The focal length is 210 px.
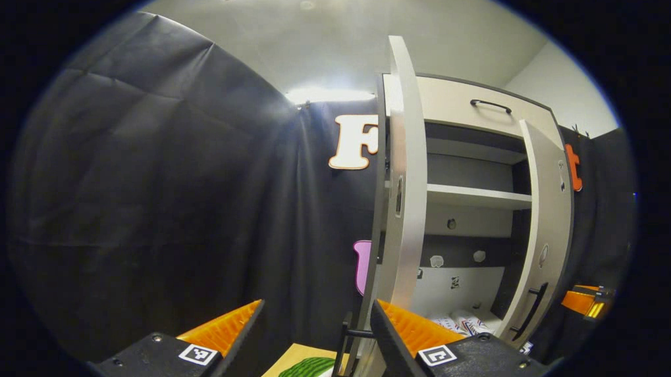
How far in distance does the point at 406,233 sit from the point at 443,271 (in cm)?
59.9

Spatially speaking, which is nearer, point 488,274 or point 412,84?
point 412,84

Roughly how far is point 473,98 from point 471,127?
10.4cm

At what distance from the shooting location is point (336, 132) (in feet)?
3.458

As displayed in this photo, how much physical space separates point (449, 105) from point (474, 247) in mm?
505

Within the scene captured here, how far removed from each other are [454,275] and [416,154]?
64.2 centimetres

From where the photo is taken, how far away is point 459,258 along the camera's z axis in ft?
1.872

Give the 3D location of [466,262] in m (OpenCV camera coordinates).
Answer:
(0.445, 0.264, 0.563)

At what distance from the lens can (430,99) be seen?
0.408 meters

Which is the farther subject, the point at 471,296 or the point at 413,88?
the point at 471,296

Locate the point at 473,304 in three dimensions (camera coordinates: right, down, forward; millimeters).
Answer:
(514, 449, 528)

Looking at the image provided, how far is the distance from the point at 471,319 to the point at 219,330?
0.680 m

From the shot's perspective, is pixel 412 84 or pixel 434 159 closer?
pixel 412 84

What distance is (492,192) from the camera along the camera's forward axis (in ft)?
1.191

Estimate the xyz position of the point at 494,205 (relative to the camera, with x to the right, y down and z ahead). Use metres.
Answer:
(0.467, 0.040, 0.488)

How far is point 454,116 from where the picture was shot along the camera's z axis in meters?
0.390

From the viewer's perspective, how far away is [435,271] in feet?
1.904

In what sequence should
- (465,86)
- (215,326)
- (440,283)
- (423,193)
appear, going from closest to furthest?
(215,326) → (423,193) → (465,86) → (440,283)

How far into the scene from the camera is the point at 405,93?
0.155m

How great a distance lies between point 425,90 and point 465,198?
30.1 cm

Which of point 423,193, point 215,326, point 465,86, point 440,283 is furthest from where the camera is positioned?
point 440,283

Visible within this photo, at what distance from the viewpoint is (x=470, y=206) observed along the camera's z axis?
0.589 m

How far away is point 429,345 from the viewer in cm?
6.8
